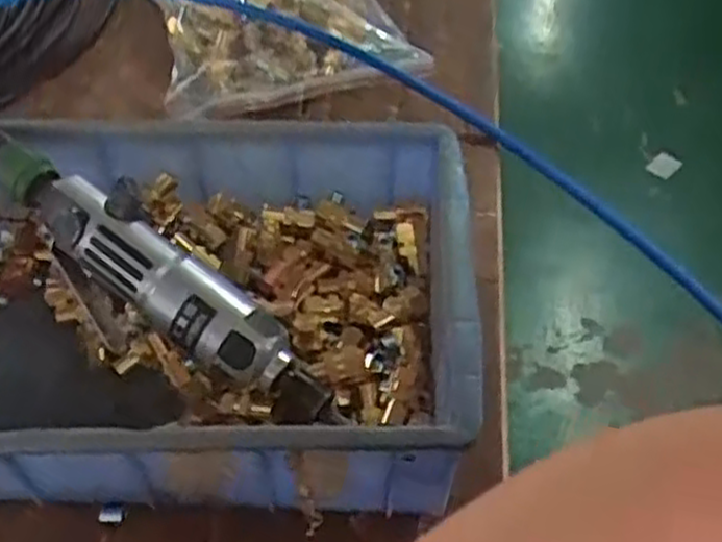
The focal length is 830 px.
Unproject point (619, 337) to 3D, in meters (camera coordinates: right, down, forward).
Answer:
(0.426, 0.109, 1.389)

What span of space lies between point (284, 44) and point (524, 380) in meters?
0.88

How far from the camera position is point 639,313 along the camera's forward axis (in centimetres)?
138.7

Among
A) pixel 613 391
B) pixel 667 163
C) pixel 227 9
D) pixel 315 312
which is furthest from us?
pixel 667 163

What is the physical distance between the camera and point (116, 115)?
64.1 cm

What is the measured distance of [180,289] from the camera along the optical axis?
40.9cm

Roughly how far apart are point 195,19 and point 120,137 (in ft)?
0.68

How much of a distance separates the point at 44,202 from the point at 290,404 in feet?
0.54

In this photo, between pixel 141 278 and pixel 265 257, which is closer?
pixel 141 278

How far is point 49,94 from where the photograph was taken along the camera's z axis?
64.1cm

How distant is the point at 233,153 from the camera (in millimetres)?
472

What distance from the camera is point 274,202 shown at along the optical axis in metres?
0.49

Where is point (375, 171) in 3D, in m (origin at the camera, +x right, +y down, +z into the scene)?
(0.008, -0.056, 0.468)

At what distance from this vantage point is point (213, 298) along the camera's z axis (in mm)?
403

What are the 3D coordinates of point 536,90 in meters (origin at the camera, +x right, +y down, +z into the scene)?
(0.510, -0.527, 2.452)

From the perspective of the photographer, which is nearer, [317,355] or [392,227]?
[317,355]

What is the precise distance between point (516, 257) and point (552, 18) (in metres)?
0.90

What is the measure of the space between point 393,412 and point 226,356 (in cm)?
8.3

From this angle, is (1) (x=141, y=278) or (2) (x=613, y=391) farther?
(2) (x=613, y=391)

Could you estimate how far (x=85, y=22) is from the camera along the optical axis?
2.298 ft

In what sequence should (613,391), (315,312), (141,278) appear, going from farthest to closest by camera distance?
(613,391) > (315,312) > (141,278)

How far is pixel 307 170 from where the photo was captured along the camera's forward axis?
477 mm

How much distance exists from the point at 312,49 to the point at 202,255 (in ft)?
0.76
